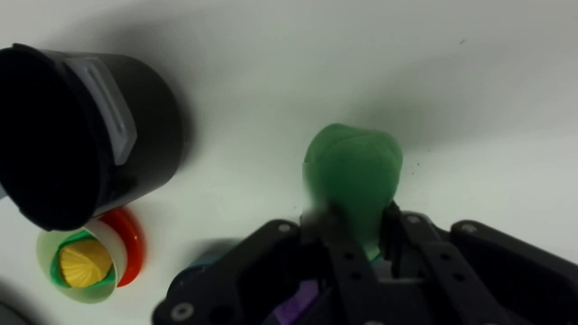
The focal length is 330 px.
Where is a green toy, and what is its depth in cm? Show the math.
Pixel: (354, 157)
Opposite edges: (303, 175), (392, 200)
Size in the image = sqrt((392 - 303)**2 + (200 - 175)**2) = 92 px
Real size ~ 4.4 cm
Distance = focal length * real size / size in the image = 330 * 4.4 / 92 = 15.8 cm
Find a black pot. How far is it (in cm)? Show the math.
Pixel: (93, 136)
Opposite edges: (92, 53), (92, 217)
Size in the image = 217 - 53 = 164 px
Real size ~ 9.5 cm
Distance = focal length * real size / size in the image = 330 * 9.5 / 164 = 19.1 cm
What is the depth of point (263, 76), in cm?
24.1
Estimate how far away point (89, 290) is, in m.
0.28
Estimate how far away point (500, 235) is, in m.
0.12
